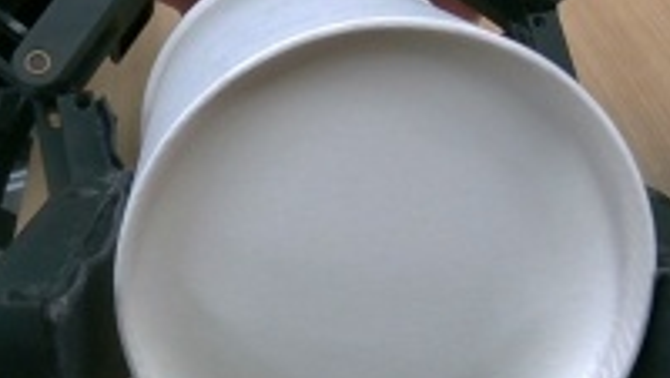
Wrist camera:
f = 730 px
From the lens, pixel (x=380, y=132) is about 3 in away.
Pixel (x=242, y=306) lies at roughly 3 in from the camera.
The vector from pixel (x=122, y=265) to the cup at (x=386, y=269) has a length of 1 in.
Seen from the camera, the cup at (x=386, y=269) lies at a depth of 3 in.
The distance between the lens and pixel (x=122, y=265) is 3 in.
